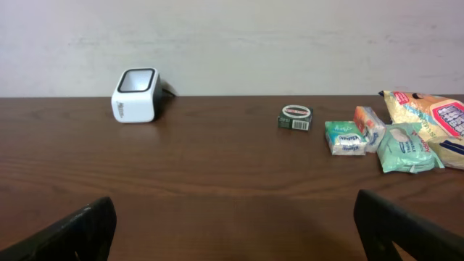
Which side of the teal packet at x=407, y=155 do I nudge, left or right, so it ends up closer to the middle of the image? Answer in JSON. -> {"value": "right"}
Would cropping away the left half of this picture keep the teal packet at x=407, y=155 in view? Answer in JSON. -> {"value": "yes"}
